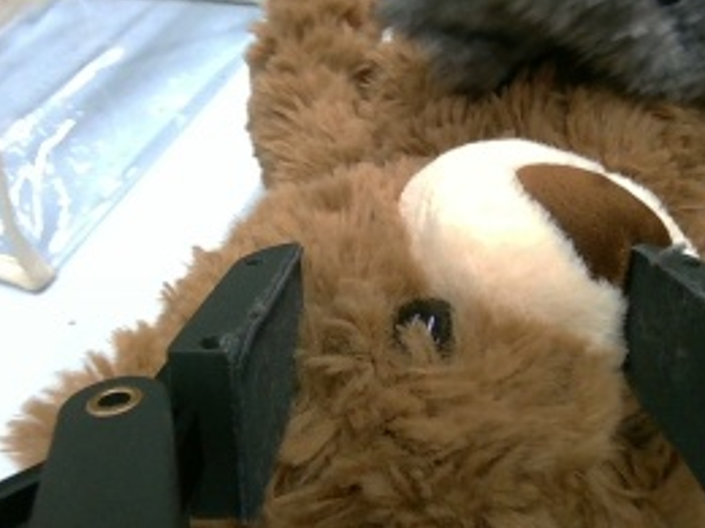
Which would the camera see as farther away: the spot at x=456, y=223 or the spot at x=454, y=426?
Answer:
spot at x=456, y=223
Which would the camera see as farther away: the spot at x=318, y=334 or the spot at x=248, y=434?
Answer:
spot at x=318, y=334
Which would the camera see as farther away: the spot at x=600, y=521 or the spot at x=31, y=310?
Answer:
spot at x=31, y=310
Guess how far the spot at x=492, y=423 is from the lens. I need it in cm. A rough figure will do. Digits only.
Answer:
9
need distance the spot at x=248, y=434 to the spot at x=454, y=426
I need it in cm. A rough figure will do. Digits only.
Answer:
3
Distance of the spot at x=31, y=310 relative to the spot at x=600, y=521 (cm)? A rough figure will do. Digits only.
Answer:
24
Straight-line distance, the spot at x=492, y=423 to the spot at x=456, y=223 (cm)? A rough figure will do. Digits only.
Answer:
4
